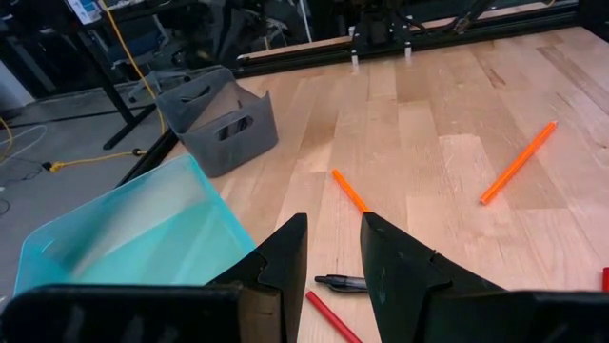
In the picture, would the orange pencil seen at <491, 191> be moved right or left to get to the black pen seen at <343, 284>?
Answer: left
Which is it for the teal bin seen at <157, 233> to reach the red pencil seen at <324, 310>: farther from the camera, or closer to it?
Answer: closer
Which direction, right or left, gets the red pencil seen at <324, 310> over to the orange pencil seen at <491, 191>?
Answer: right
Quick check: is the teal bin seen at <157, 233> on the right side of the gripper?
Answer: nope
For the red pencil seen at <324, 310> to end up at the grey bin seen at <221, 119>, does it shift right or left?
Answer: left
